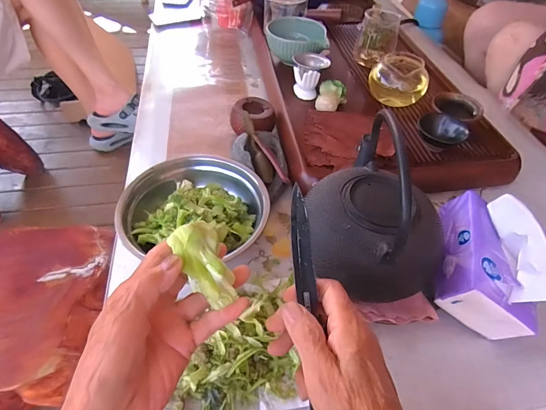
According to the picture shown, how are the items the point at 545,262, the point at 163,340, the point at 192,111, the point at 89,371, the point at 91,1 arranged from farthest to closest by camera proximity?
the point at 91,1 > the point at 192,111 > the point at 545,262 > the point at 163,340 > the point at 89,371

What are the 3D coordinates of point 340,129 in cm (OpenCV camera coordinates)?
(11.4, -12.8, 58.0)

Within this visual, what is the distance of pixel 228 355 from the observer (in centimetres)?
36.2

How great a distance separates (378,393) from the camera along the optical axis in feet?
0.710

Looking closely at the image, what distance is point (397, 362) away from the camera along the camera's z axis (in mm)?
391

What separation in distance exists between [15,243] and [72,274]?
111 mm

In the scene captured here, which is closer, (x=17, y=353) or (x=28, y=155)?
(x=17, y=353)

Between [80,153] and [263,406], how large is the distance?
3.492 feet

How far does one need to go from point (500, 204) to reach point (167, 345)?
0.411 meters

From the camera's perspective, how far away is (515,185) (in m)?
0.578

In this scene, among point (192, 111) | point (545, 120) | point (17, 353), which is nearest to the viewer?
point (17, 353)

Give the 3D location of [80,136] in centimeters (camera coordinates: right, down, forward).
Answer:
(-68.6, -24.2, 121.8)

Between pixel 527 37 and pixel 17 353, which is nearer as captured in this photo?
pixel 17 353

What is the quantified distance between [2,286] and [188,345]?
1.322 ft

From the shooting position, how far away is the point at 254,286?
443 mm

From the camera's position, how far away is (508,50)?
760 mm

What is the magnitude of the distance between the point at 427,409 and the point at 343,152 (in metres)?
0.359

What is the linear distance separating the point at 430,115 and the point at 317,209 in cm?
32.2

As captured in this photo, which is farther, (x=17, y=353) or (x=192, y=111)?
(x=192, y=111)

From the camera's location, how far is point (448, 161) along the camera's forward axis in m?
0.566

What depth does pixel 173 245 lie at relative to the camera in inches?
10.33

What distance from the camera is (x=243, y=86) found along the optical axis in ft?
2.499

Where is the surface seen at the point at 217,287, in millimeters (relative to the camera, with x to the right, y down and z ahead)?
(-40, 60, 250)
